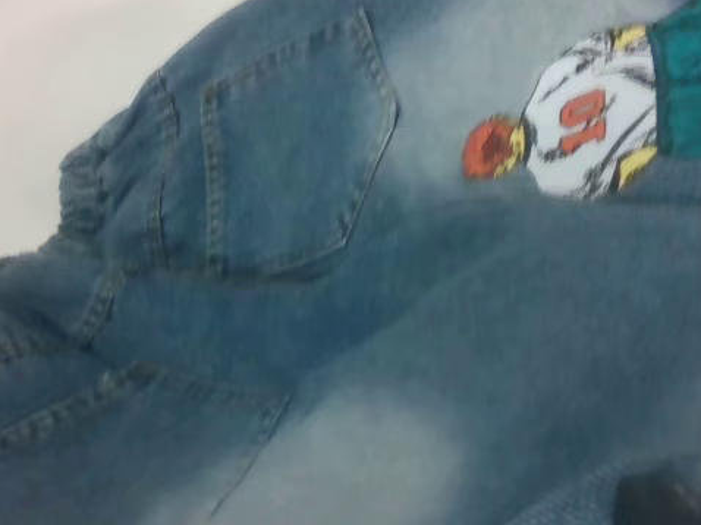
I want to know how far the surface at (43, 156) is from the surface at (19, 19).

~168 mm

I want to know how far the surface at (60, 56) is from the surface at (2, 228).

~142 mm

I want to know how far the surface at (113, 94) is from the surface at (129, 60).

~26 mm

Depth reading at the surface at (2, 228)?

~704 mm

